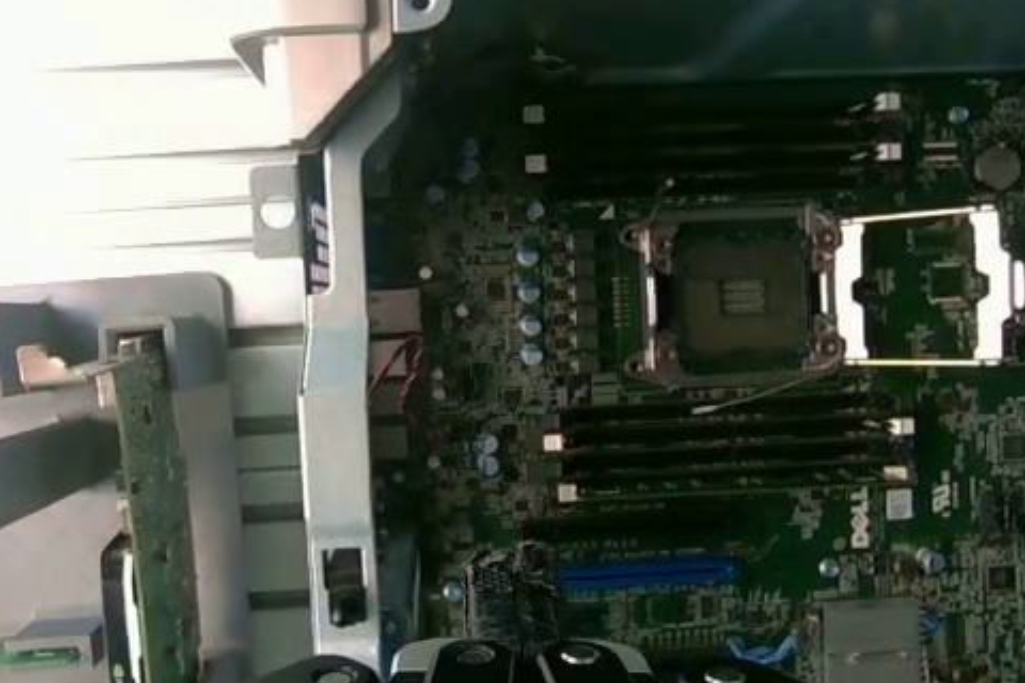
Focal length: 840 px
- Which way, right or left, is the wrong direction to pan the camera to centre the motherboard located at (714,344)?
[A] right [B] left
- B
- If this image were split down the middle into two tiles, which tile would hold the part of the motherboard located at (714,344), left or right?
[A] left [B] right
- B
